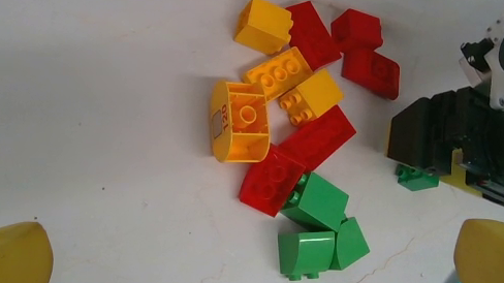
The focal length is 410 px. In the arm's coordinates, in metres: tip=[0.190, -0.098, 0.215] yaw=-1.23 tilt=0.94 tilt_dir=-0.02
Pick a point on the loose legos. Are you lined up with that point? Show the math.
Loose legos: pixel (291, 118)
Where the gripper would land if lowered vertically: (117, 260)
Gap right in the picture ≈ 0.132 m
Gap up in the picture ≈ 0.113 m
Picture right, in the arm's axes = (cos(yaw), sin(yaw)) = (cos(-1.23), sin(-1.23)) = (0.334, -0.942)
Picture up, in the arm's axes = (-sin(yaw), cos(yaw)) = (0.942, 0.334)
Move = gap right · picture right + gap up · picture up = 0.132 · (0.334, -0.942) + 0.113 · (0.942, 0.334) = (0.151, -0.087) m
New position = tip + move = (0.190, -0.098) + (0.151, -0.087) = (0.341, -0.185) m
Distance to move = √(0.151² + (-0.087)²) = 0.174 m
Lined up (within 0.02 m)? 0.174 ≥ 0.02, so no
